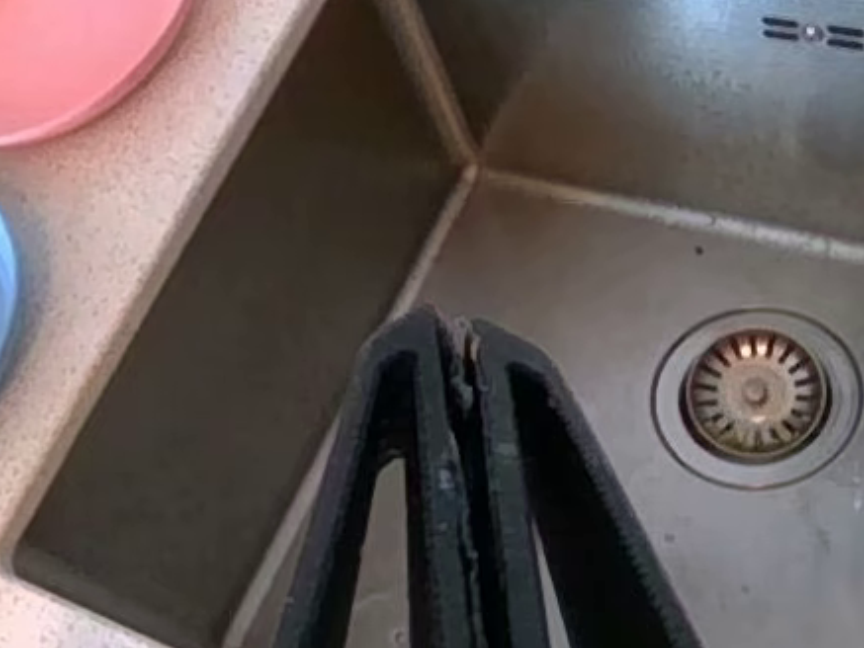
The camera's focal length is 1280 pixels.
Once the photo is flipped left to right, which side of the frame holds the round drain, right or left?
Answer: left
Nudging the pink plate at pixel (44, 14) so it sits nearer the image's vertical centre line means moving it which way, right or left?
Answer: right
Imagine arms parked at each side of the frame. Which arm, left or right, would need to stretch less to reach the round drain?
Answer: right
